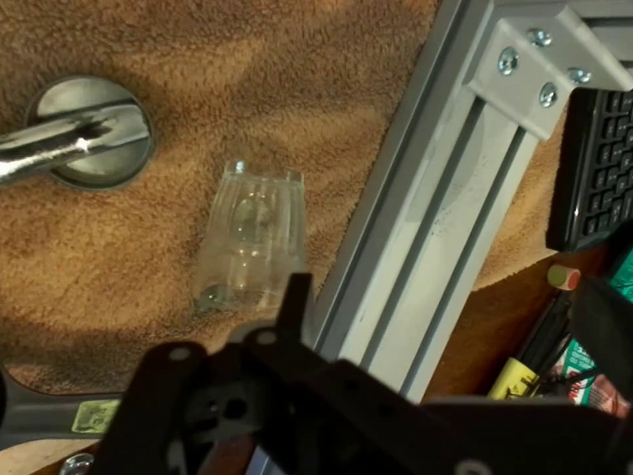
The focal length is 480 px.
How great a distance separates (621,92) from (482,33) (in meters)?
0.174

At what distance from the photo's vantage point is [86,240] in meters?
0.213

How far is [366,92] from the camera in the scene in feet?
0.827

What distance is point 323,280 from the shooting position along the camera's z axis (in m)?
0.281

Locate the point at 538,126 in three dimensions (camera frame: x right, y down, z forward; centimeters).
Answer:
(12.5, -6.2, 26.4)

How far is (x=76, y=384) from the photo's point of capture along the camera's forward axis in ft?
0.764

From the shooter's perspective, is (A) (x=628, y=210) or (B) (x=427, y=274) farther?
(A) (x=628, y=210)

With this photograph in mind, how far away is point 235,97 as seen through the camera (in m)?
0.224

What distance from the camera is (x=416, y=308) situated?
27.2 cm

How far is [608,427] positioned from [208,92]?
0.637 ft

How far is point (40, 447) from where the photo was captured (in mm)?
234

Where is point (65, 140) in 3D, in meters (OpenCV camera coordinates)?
(-0.092, -0.036, 0.186)

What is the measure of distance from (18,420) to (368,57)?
0.720 ft

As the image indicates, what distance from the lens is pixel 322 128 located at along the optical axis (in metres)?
0.248

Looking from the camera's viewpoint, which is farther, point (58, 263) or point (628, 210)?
point (628, 210)

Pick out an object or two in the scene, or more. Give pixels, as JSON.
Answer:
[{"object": "glass cup", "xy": [252, 241]}]

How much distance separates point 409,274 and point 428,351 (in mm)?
59

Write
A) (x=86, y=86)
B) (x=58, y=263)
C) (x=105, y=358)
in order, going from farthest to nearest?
(x=105, y=358) > (x=58, y=263) > (x=86, y=86)
